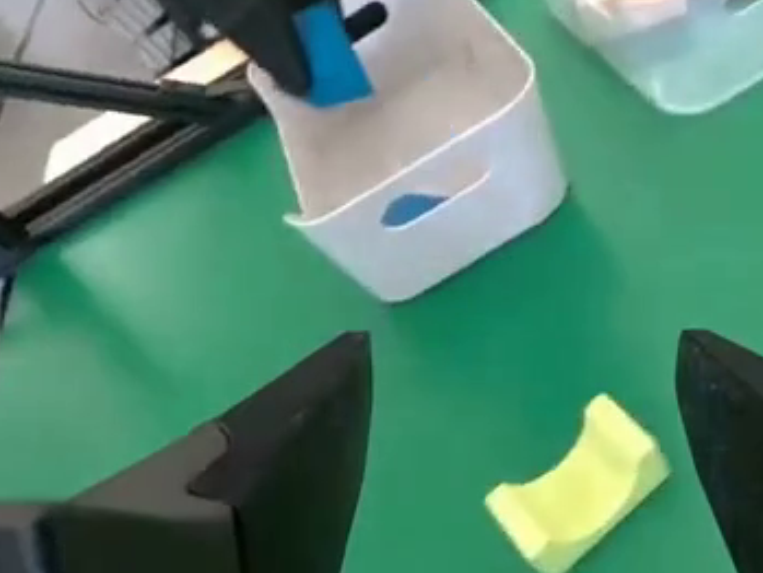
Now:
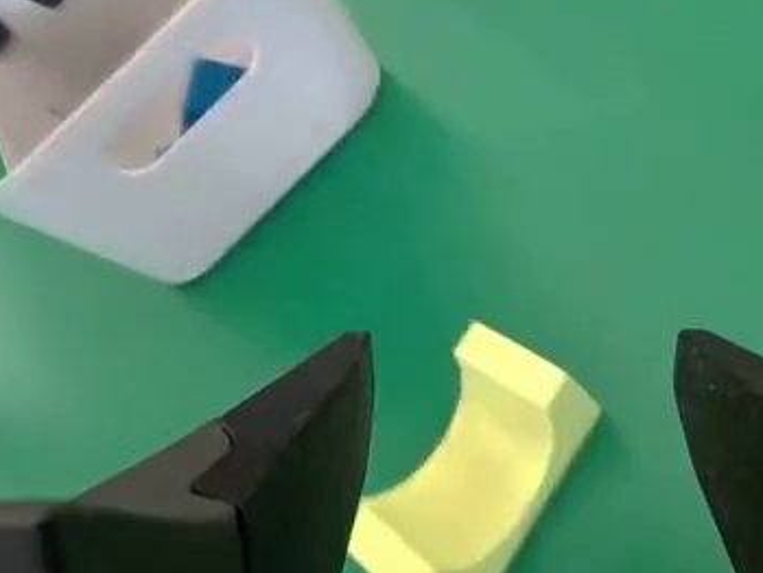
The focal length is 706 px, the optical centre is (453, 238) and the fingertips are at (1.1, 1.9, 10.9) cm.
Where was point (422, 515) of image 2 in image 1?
[542, 503]
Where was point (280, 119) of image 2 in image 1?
[492, 211]
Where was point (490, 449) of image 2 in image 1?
[594, 474]
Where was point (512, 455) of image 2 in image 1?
[607, 482]
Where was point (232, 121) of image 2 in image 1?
[462, 208]
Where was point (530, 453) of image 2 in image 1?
[619, 484]
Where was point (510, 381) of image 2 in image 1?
[617, 438]
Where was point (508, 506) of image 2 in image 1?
[598, 512]
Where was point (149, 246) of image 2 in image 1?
[381, 275]
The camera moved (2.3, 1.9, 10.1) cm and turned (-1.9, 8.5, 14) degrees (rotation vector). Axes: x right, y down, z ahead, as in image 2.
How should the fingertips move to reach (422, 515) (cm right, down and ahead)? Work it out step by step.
In image 1: (542, 503)
Lens distortion: small
Corrected for the turn = (542, 503) rotated by (1.9, -8.5, -14) degrees = (494, 457)
Parallax in x = 494 − 422 = 72 px
Pixels from centre = 494 − 453 = 41 px
Depth = (focal length × move right − pixels from centre × move ahead) ÷ parallax = (706 × 2.3 − 41 × 10.1) ÷ 72 = (1623.8 − 414.1) ÷ 72 = 1209.7 ÷ 72 = 16.8 cm
Right of the camera = (x − centre x) × depth ÷ focal length = (422 − 453) × 16.8 ÷ 706 = -0.7 cm
Down from the camera = (y − centre y) × depth ÷ focal length = (515 − 238) × 16.8 ÷ 706 = 6.6 cm
Offset = (right, down, depth) − fingertips = (-0.7, 6.6, 16.8) − (1.1, 1.9, 10.9) = (-1.8, 4.7, 5.9) cm
Between the fingers? no
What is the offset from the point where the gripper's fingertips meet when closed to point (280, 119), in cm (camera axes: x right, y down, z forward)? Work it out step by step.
In image 1: (492, 211)
Lens distortion: small
Corrected for the turn = (492, 211) rotated by (1.9, -8.5, -14) degrees = (377, 192)
Parallax in x = 377 − 280 = 97 px
Pixels from centre = 377 − 453 = -76 px
Depth = (focal length × move right − pixels from centre × move ahead) ÷ parallax = (706 × 2.3 − (-76) × 10.1) ÷ 97 = (1623.8 − (-767.6)) ÷ 97 = 2391.4 ÷ 97 = 24.7 cm
Right of the camera = (x − centre x) × depth ÷ focal length = (280 − 453) × 24.7 ÷ 706 = -6.1 cm
Down from the camera = (y − centre y) × depth ÷ focal length = (119 − 238) × 24.7 ÷ 706 = -4.2 cm
Offset = (right, down, depth) − fingertips = (-6.1, -4.2, 24.7) − (1.1, 1.9, 10.9) = (-7.2, -6.1, 13.8) cm
Between the fingers? no
